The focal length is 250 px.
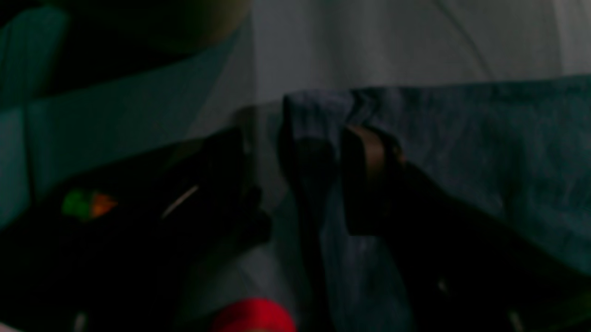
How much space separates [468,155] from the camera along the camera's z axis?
0.140 metres

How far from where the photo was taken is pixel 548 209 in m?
0.150

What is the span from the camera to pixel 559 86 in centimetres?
14.9

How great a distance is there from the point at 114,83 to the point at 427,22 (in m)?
0.157

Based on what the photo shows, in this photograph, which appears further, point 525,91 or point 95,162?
point 525,91

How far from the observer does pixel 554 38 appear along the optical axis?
14.8 centimetres

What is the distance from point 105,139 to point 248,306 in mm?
97

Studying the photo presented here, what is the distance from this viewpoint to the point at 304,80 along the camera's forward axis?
0.123 m

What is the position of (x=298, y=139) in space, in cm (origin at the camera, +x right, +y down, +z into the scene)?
(-0.1, -1.4, 12.0)

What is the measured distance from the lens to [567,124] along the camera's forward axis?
151mm

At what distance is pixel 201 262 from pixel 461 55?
0.569 ft

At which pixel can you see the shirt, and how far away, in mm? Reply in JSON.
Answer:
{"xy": [485, 151], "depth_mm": 142}

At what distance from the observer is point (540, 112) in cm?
14.7

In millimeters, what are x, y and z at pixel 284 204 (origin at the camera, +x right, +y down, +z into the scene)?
(-8, 17, 122)

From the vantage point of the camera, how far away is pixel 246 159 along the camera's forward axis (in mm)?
119

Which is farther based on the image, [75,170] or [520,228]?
[520,228]

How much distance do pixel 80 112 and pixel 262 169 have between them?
0.082 metres
